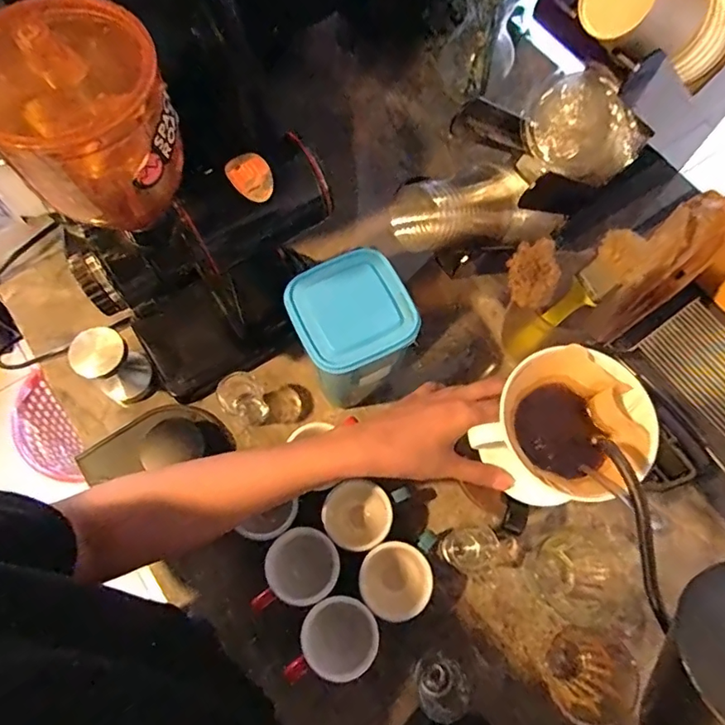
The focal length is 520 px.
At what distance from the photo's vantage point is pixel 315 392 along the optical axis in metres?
0.594

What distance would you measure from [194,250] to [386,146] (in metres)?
0.539

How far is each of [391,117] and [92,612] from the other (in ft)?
2.500

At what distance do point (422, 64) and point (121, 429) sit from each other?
656mm

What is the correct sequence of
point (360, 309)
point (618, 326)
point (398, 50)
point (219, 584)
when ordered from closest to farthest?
point (360, 309) < point (219, 584) < point (618, 326) < point (398, 50)

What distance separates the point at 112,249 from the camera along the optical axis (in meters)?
0.396

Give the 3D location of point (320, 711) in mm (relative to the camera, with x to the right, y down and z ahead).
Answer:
(-38, 319, 472)

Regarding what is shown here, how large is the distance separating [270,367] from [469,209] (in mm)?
270

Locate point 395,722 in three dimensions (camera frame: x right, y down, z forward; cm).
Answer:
(3.0, 32.5, 46.7)

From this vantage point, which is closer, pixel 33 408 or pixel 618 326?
pixel 618 326

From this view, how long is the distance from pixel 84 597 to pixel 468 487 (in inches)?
14.26

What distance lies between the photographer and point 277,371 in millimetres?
584

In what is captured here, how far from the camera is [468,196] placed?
1.576 ft

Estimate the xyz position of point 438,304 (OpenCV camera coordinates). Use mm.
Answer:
(89, -68, 608)

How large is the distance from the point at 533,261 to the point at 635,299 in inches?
7.67

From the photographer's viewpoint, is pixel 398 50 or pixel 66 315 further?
pixel 398 50

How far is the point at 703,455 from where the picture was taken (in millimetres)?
543

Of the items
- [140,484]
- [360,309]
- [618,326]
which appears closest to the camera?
[140,484]

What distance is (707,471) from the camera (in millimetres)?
551

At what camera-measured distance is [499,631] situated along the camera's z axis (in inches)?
19.38

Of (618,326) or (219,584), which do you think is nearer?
(219,584)

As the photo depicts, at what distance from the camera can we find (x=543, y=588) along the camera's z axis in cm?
50.7

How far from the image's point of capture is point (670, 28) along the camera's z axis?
0.399 meters
